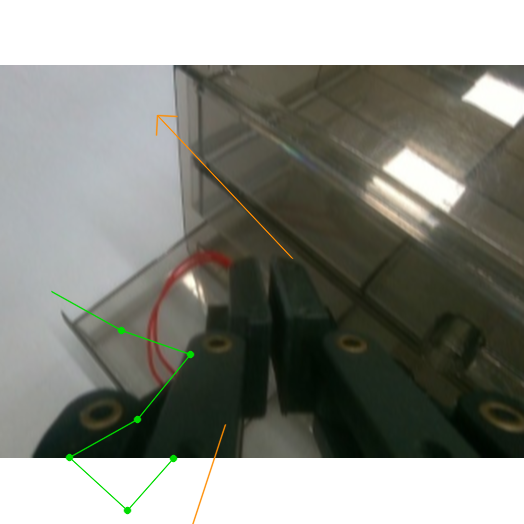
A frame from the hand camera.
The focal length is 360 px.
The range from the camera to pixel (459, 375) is 8.7 centimetres.
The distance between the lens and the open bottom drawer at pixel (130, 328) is 16.5 centimetres.
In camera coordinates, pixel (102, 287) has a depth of 17.5 centimetres.
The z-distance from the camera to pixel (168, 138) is 23.3 centimetres.
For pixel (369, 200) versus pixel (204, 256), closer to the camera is pixel (369, 200).
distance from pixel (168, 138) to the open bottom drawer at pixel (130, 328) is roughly 13.3 centimetres
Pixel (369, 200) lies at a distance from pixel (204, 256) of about 10.5 centimetres.
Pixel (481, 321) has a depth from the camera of 8.5 centimetres.
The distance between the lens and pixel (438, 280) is 8.7 centimetres.
